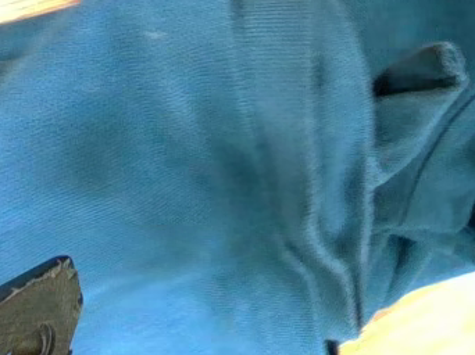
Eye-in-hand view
For alignment with the blue cloth @ 249,160, the direction of travel is left.
In the gripper's forward direction, the gap from the tips to the blue cloth @ 249,160 measures 2 inches.
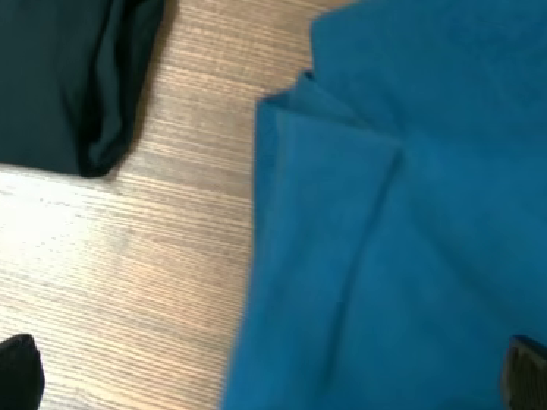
For alignment with the dark cloth @ 21,95, the direction of travel is left.
In the gripper's forward direction, the gap from the tips to the blue cloth @ 500,153 measures 8 inches.
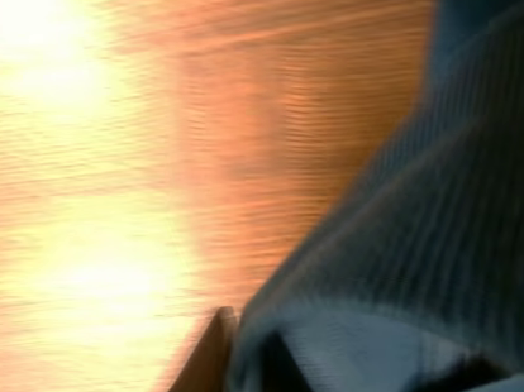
For alignment with the blue cloth @ 475,257, the direction of travel is right.
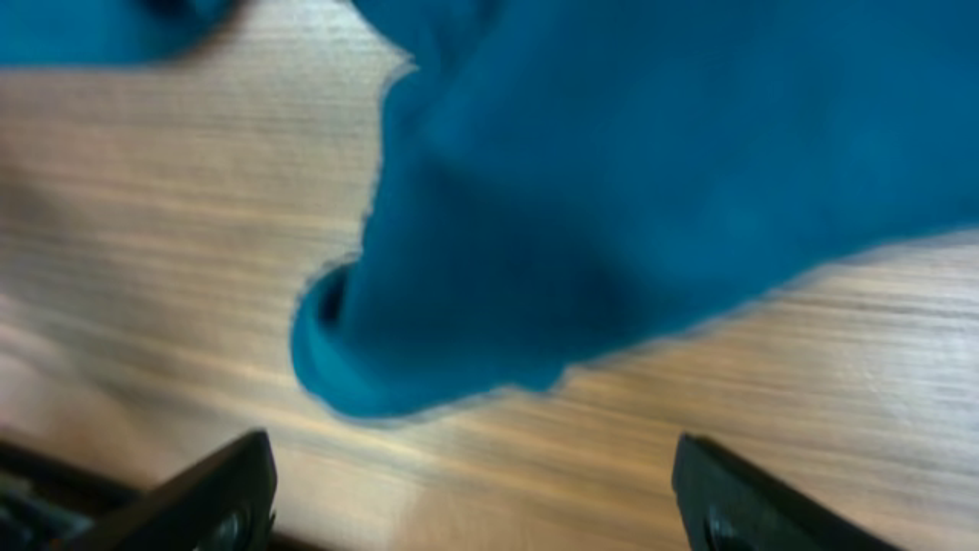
For alignment with the blue cloth @ 650,150, the direction of travel is right.
